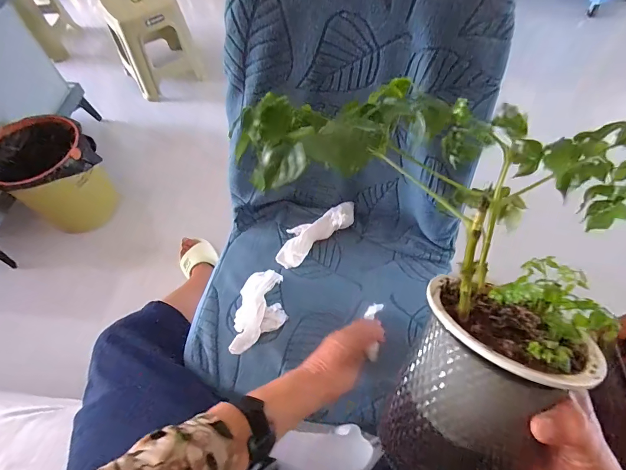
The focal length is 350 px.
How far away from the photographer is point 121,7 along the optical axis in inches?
48.77

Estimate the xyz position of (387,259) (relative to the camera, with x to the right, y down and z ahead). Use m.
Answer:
(0.128, 0.042, 0.597)

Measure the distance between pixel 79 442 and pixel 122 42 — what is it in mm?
1368

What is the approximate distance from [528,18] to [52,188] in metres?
2.61

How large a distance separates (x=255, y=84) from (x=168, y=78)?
125.5cm

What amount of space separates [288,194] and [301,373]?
0.32 metres

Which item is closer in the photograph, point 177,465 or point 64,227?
point 177,465

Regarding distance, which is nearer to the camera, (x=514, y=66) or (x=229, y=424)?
(x=229, y=424)

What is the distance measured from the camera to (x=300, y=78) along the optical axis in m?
0.45

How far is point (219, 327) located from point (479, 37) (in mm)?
514

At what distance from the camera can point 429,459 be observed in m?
0.37

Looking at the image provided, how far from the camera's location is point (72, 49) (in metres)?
1.69

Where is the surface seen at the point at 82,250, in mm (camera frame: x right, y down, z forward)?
(-953, 65, 1436)

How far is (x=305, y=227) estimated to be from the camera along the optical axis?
615mm

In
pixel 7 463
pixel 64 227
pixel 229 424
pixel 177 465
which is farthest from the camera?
pixel 64 227

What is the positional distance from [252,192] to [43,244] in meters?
1.00

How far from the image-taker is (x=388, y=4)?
0.39 meters

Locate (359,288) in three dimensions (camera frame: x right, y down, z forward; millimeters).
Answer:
(77, 88, 573)

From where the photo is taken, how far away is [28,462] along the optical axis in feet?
1.64

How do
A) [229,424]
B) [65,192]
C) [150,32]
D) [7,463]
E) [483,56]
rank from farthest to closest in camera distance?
[150,32] → [65,192] → [7,463] → [483,56] → [229,424]

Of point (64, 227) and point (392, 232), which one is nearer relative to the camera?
point (392, 232)

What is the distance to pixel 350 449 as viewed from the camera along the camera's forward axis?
41.4cm

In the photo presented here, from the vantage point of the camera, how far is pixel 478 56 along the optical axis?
40.2cm
